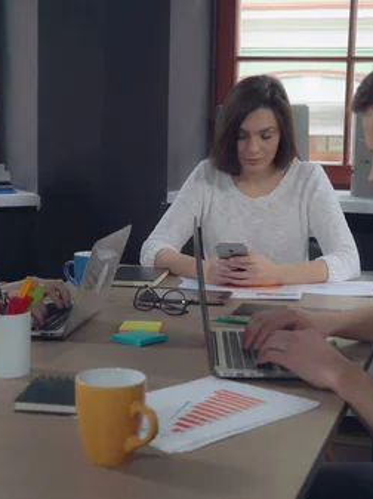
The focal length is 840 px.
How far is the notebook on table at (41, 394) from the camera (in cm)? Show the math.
Opposite edges: (14, 400), (75, 400)
Actual size: about 8.4 cm
Size in the image = 75 - 14 = 61 px
Depth = focal length * actual size / size in the image = 840 * 8.4 / 61 = 115.7 cm
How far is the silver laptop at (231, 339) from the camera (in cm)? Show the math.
Opposite edges: (194, 218), (292, 378)
Actual size: about 31.8 cm
Size in the image = sqrt((292 - 194)^2 + (378 - 218)^2) = 188 px
Depth = focal length * actual size / size in the image = 840 * 31.8 / 188 = 142.1 cm
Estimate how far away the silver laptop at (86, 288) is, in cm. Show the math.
Opposite edges: (131, 225), (45, 338)
Actual size: about 27.8 cm
Size in the image = sqrt((131 - 45)^2 + (338 - 225)^2) = 142 px
Depth = focal length * actual size / size in the image = 840 * 27.8 / 142 = 164.5 cm
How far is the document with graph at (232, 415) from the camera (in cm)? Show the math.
Opposite edges: (149, 443), (316, 401)
Actual size: about 23.9 cm
Size in the image = sqrt((316 - 149)^2 + (443 - 401)^2) = 172 px
Depth = focal length * actual size / size in the image = 840 * 23.9 / 172 = 116.7 cm
